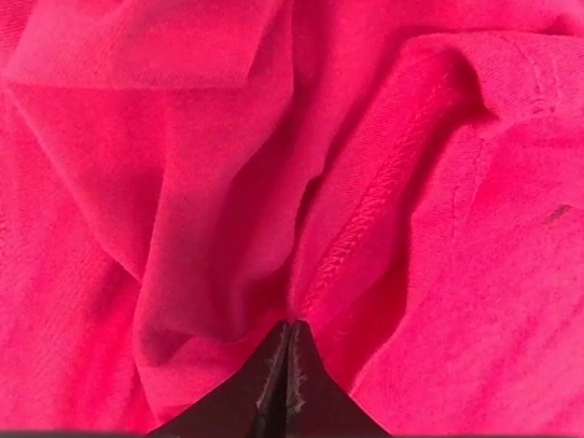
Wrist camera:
Q: Compute the depth of the surface at [347, 40] in camera coordinates. (Unit: centimeters) Number only.
A: 13.6
Q: Let me check the distance from the surface at [406, 393] to the surface at [46, 71]. (Unit: centimeters) Number only.
A: 15.2
Q: What's the depth to the surface at [5, 134]? (Unit: centimeters) Number only.
A: 13.4
Q: By what amount is the surface at [406, 393] deeper than the surface at [70, 221]? (Unit: centimeters) Number only.
A: 5.2
Q: Depth-wise, which is further back, the surface at [46, 71] or the surface at [580, 369]?
A: surface at [580, 369]
Q: Depth estimate for the surface at [481, 289], please. (Unit: centimeters) Number only.
A: 18.8
